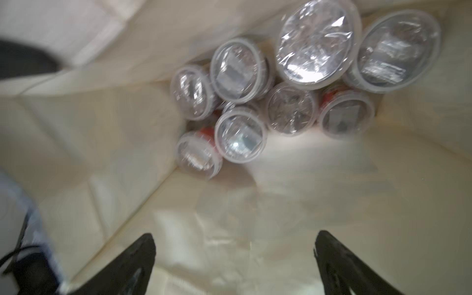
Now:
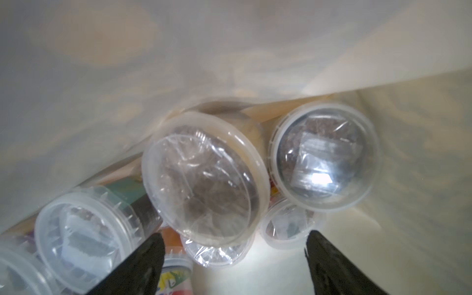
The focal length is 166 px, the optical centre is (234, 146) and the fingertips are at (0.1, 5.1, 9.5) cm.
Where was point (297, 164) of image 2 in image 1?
[371, 57]
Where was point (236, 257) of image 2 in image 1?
[295, 131]
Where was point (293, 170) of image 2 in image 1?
[367, 60]
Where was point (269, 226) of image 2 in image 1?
[325, 117]
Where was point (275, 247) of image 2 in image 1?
[327, 135]
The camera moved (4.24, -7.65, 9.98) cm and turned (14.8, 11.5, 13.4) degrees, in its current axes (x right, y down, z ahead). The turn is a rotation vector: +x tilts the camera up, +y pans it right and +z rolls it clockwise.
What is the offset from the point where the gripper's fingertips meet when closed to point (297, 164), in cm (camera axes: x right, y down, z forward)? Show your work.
Match in image 1: (371, 57)
Lens distortion: small, but non-square pixels can throw off triangulation
Depth by eye: about 12.2 cm
Right of the camera = (x - centre x) * depth / focal length = (297 - 234) * 12.2 / 166 = 4.6 cm
Down from the camera = (y - centre y) * depth / focal length = (164 - 146) * 12.2 / 166 = 1.3 cm
From the fingertips = (right, down, depth) - fingertips = (4.6, 1.3, 12.2) - (0.1, 5.1, 9.5) = (4.5, -3.8, 2.7) cm
Between the fingers? no
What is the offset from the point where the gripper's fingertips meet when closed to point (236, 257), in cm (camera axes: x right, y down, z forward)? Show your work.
Match in image 1: (295, 131)
Lens distortion: small, but non-square pixels can throw off triangulation
Depth by eye: about 16.9 cm
Right of the camera: about 0.2 cm
Down from the camera: about 10.5 cm
From the fingertips = (right, down, depth) - fingertips = (0.2, 10.5, 16.9) - (0.1, 5.1, 9.5) = (0.1, 5.4, 7.4) cm
Between the fingers? no
